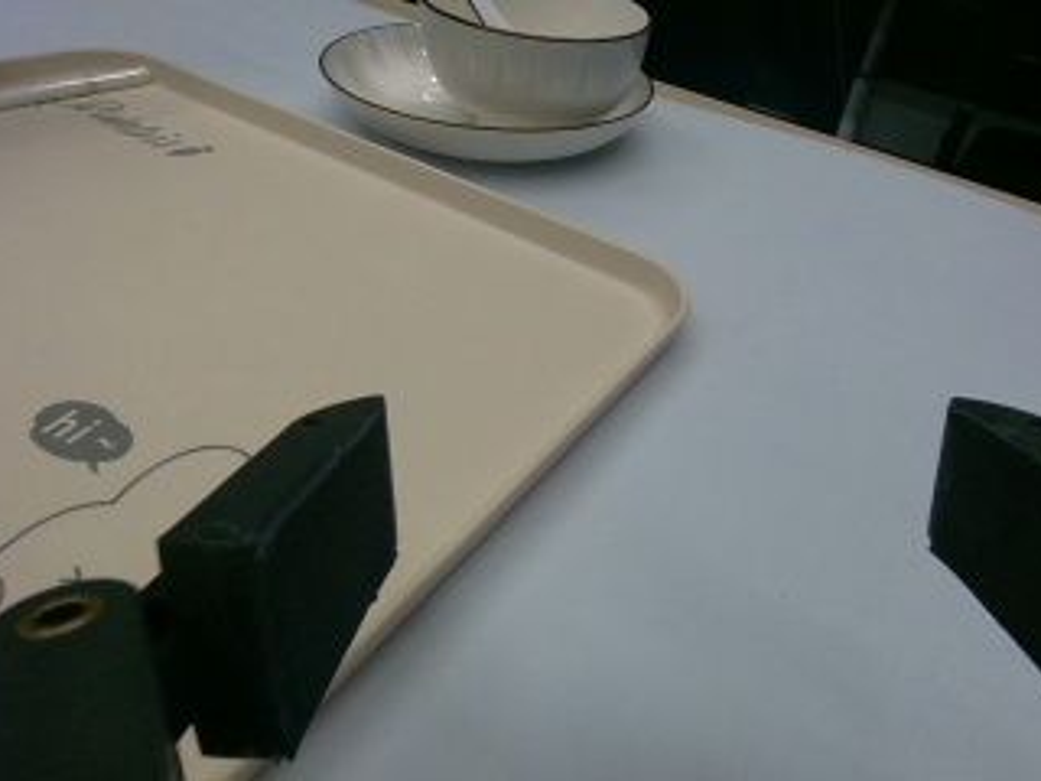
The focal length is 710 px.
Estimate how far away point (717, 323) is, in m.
0.285
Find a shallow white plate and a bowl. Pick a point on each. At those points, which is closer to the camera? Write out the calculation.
Shallow white plate: pixel (378, 69), depth ≈ 42.5 cm
Bowl: pixel (551, 69), depth ≈ 33.2 cm
Comparison: 33.2 < 42.5
Answer: bowl
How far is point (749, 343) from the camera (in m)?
0.277
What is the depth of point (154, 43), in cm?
45.6
